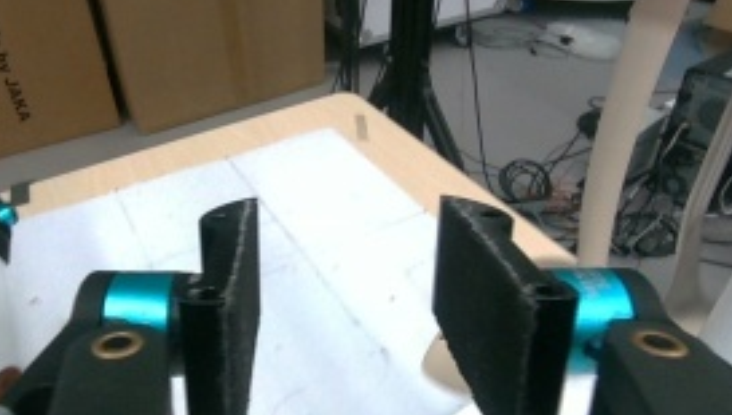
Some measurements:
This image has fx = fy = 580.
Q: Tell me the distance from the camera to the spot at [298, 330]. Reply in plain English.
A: 0.45 m, roughly.
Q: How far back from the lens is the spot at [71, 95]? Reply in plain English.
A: The depth is 1.82 m.
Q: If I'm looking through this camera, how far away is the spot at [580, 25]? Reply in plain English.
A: I'd estimate 2.65 m.
